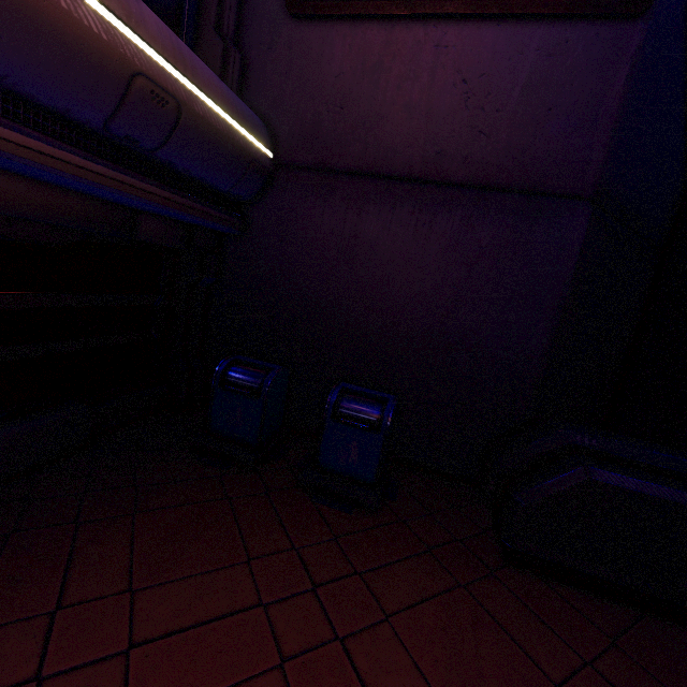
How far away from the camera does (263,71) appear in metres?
5.10

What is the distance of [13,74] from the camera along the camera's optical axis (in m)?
2.35

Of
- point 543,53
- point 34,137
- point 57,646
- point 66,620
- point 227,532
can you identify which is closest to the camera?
point 57,646

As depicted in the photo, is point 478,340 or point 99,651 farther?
point 478,340

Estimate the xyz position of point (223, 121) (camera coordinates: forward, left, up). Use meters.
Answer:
(4.01, 1.40, 2.59)

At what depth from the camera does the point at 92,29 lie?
8.19 feet

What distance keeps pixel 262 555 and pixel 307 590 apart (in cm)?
53

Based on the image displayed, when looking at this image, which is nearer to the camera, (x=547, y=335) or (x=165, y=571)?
(x=165, y=571)

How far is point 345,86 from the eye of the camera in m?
4.82

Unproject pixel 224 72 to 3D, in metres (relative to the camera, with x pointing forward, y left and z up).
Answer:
(4.83, 1.67, 3.81)

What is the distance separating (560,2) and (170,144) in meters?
4.57

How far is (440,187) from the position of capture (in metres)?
4.70

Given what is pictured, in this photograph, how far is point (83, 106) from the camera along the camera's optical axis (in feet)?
9.09

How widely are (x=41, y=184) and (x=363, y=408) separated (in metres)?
4.10

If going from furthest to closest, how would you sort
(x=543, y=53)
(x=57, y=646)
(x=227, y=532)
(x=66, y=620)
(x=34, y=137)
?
(x=543, y=53), (x=227, y=532), (x=34, y=137), (x=66, y=620), (x=57, y=646)

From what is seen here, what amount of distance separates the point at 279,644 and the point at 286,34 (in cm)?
704

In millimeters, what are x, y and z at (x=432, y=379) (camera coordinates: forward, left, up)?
(5020, -1294, -525)

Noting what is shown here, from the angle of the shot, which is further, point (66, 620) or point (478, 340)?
point (478, 340)

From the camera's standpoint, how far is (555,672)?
2568 millimetres

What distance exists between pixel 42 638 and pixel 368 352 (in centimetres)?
418

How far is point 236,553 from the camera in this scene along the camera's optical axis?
309 centimetres

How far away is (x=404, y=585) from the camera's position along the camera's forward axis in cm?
308

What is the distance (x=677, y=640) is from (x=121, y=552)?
491 cm
